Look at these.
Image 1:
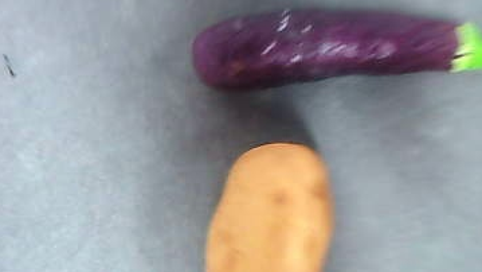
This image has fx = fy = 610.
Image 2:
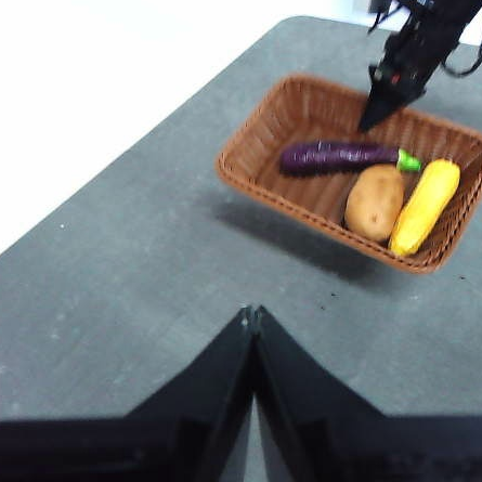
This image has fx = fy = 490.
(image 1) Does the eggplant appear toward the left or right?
Right.
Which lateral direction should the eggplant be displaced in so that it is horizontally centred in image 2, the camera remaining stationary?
Left.
